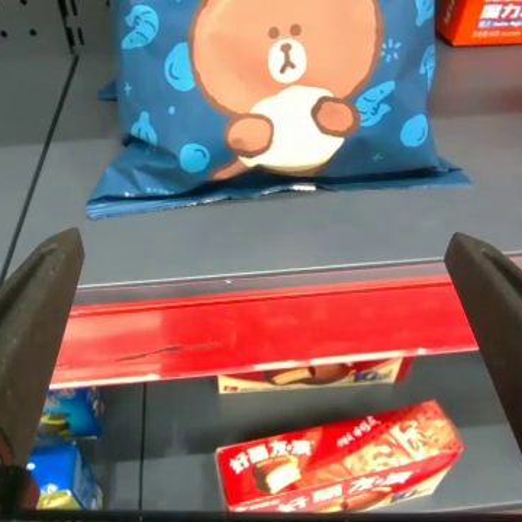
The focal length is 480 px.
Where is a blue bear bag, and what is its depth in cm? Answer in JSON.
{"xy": [273, 93], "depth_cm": 25.1}
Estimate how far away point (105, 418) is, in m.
0.602
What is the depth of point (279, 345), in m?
0.234
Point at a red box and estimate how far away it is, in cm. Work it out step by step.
Position in the image: (345, 458)
Edges: (222, 494), (459, 441)
Span in the image = √((459 - 222)² + (494 - 441)²) = 243 px
Actual span ≈ 24.8 cm
Distance from the camera = focal length × actual span / span in the image = 480 × 24.8 / 243 = 49.0 cm
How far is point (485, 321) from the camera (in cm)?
10.5
